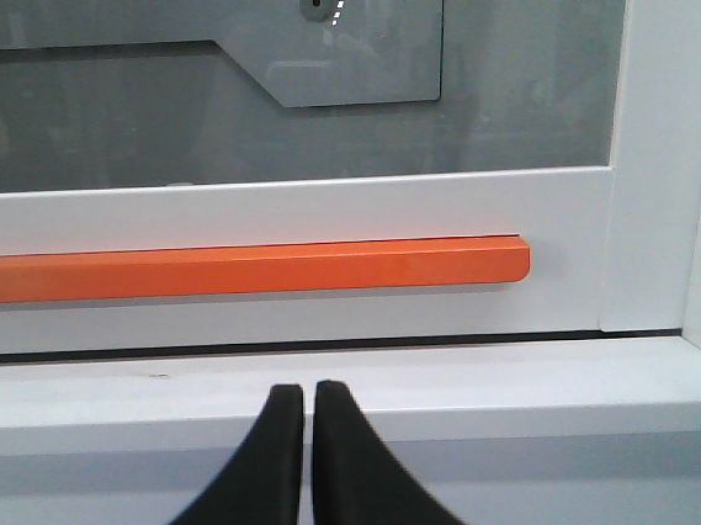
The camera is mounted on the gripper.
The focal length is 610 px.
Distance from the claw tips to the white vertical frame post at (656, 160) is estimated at 31 centimeters.
